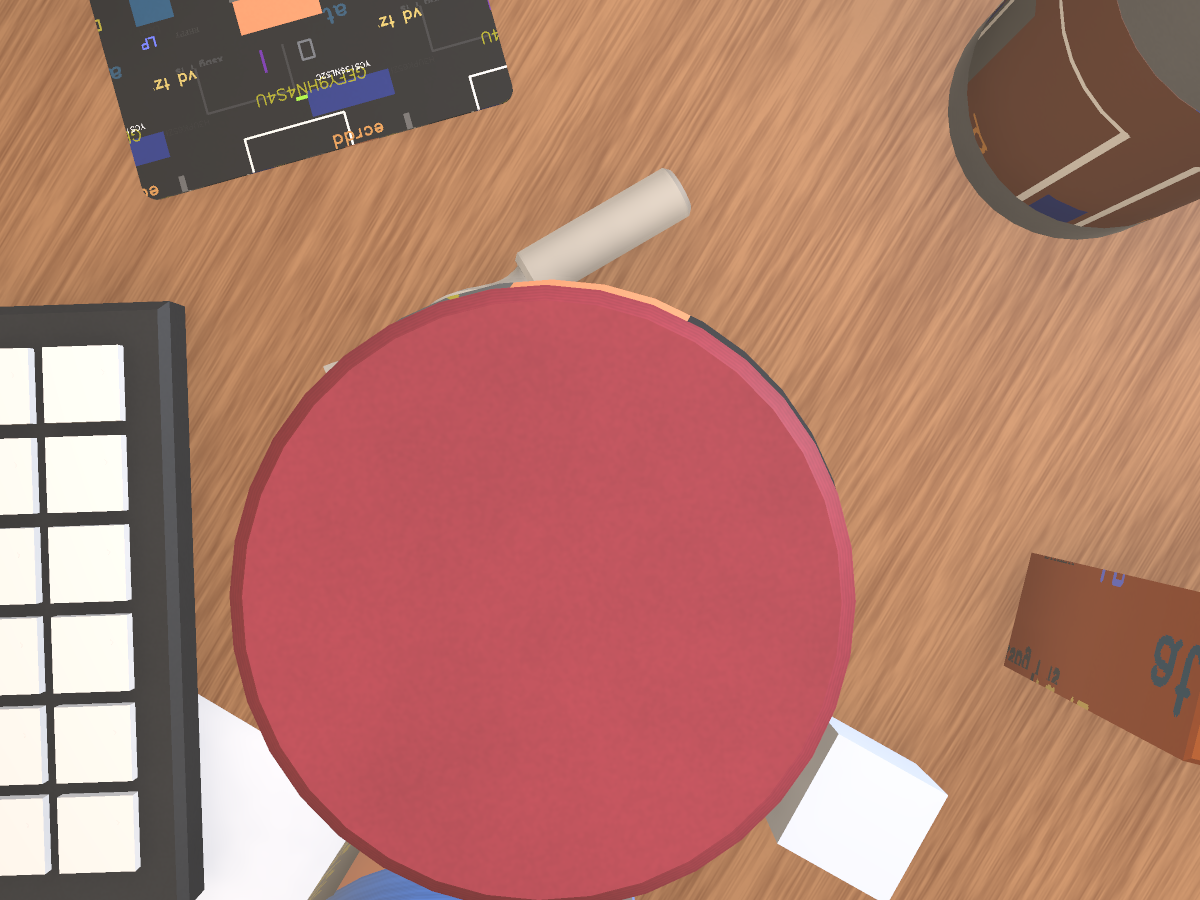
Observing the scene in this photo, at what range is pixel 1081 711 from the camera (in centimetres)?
28.0

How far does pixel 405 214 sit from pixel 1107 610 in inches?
6.61

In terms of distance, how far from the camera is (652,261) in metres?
0.280

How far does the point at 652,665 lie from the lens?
13.9 centimetres

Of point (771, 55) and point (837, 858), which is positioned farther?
point (771, 55)

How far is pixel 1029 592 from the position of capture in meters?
0.274

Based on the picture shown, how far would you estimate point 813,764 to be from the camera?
259 mm

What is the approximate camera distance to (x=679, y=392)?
0.139 m

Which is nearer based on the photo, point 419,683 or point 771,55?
point 419,683

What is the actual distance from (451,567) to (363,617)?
0.44 inches

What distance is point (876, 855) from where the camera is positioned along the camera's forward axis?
0.833 ft

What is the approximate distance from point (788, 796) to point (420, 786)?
0.143 metres

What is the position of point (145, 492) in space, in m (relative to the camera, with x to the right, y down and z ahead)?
(-0.097, 0.009, 0.266)

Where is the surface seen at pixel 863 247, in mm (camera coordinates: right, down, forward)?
(59, -45, 280)

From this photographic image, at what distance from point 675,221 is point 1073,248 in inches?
3.55

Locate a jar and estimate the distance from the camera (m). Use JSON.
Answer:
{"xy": [543, 594], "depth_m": 0.139}

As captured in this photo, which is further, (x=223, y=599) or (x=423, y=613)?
(x=223, y=599)

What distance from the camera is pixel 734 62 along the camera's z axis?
28.0 centimetres
